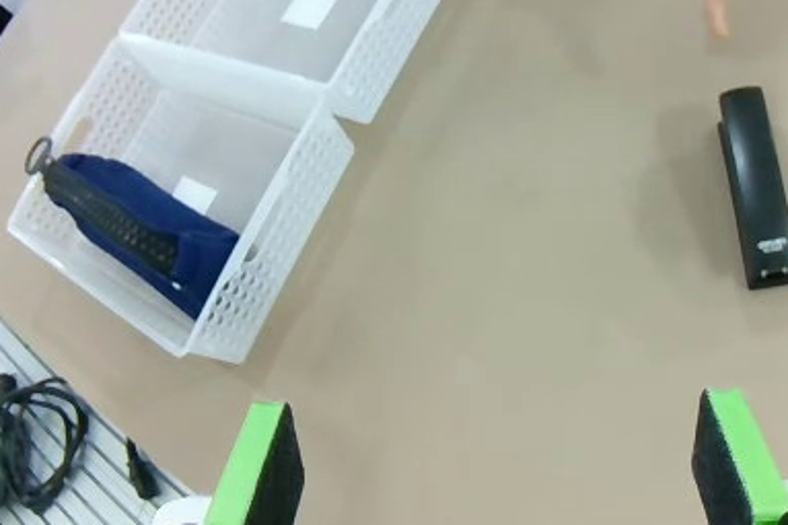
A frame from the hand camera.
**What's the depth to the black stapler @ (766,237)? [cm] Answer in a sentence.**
Relative to the camera, the black stapler @ (766,237) sits at a depth of 41.2 cm.

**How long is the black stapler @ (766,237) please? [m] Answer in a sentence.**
From one end to the other, the black stapler @ (766,237) is roughly 0.119 m.

